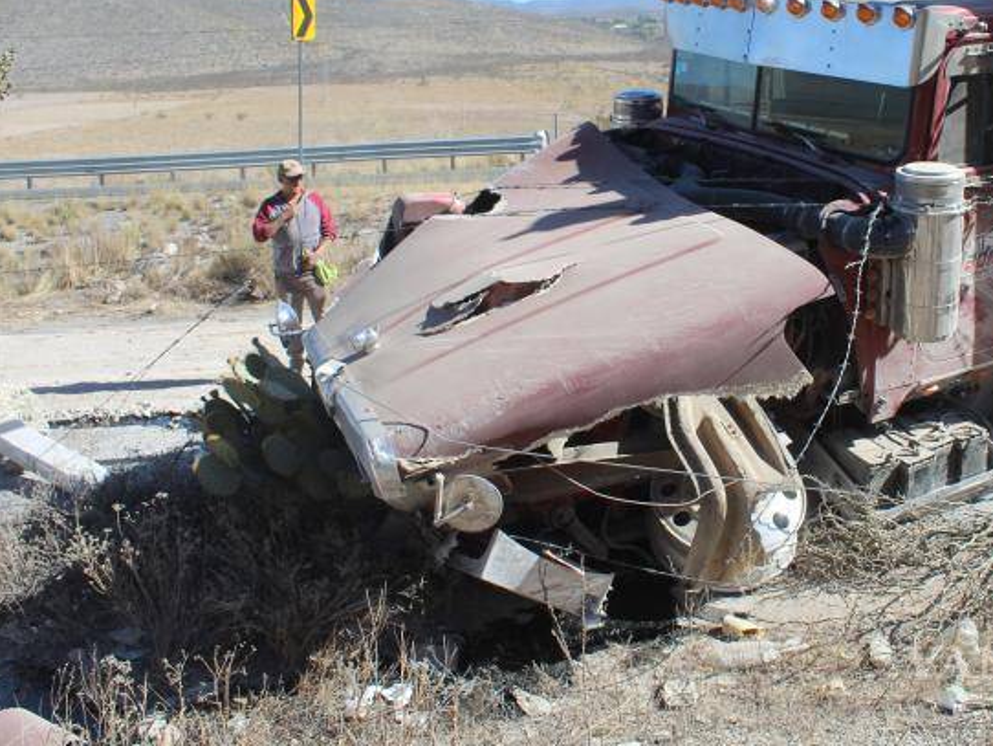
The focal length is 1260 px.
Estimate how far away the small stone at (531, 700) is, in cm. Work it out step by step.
Edges: (508, 694), (553, 711)
True span ≈ 17.5 cm
Span in the image = √((553 - 508)² + (711 - 694)²) = 48 px
Distance from the camera = focal length · true span / span in the image = 1260 · 17.5 / 48 = 459.4 cm
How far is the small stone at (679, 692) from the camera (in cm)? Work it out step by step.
Edges: (654, 694), (699, 694)
True span ≈ 16.8 cm
Span in the image = 699 - 654 = 45 px
Distance from the camera = focal length · true span / span in the image = 1260 · 16.8 / 45 = 470.4 cm
